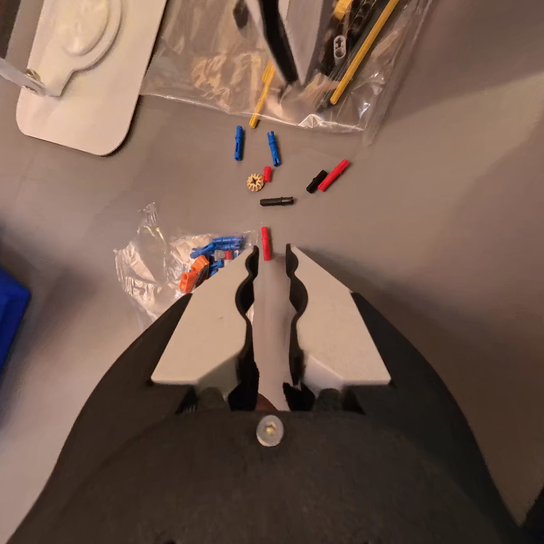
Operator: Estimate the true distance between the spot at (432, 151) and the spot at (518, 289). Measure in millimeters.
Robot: 89 millimeters.
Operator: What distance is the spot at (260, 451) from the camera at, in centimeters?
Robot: 4.6 centimeters.
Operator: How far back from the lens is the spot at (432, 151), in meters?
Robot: 0.135 meters.
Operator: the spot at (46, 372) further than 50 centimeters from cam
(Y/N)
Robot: N.
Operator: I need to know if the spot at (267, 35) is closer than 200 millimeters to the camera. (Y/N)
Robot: Y.
